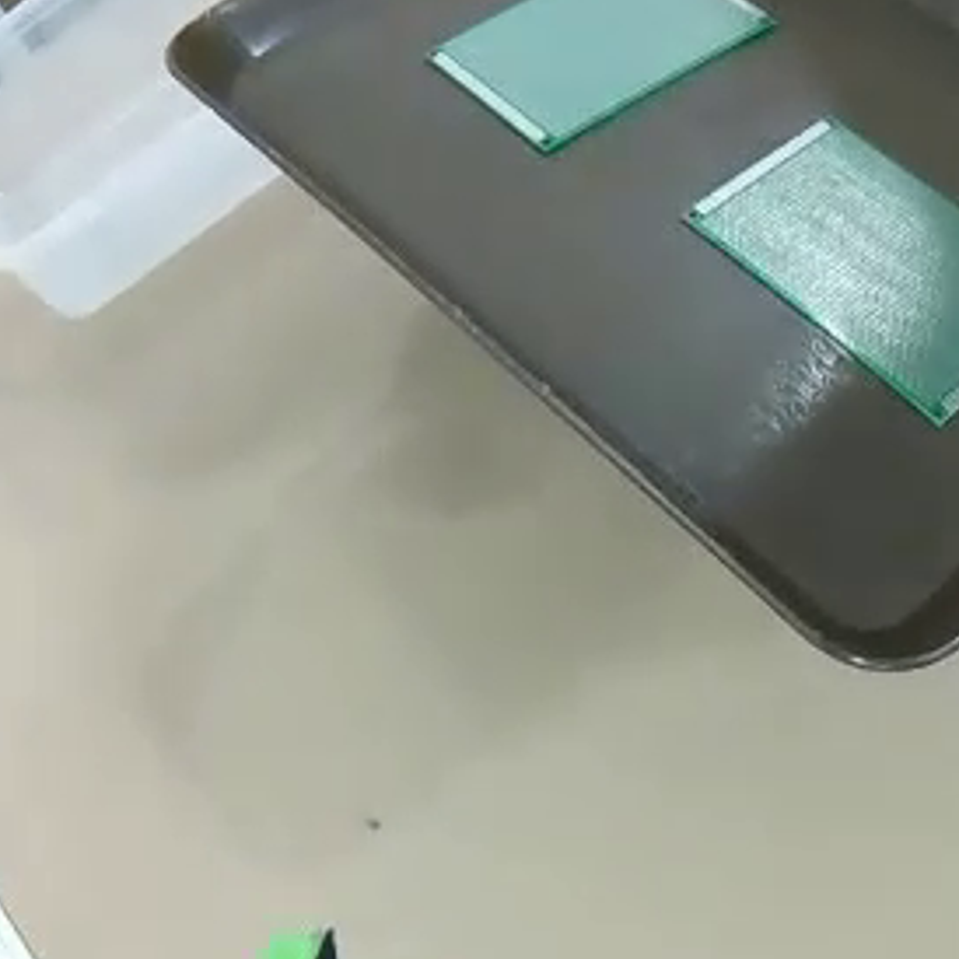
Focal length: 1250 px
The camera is 585 mm above the tabletop.
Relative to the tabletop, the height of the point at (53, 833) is 0 mm.
